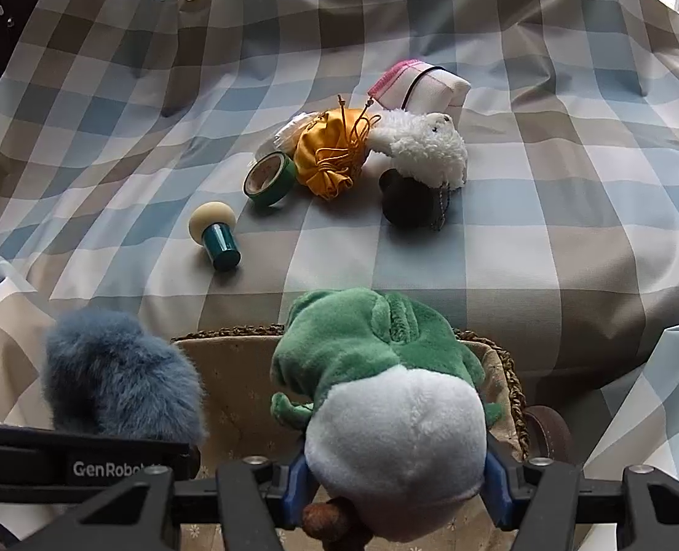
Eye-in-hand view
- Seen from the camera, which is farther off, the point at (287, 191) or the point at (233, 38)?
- the point at (233, 38)
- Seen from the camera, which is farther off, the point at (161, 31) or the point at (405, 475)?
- the point at (161, 31)
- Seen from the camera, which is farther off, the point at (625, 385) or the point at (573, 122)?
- the point at (573, 122)
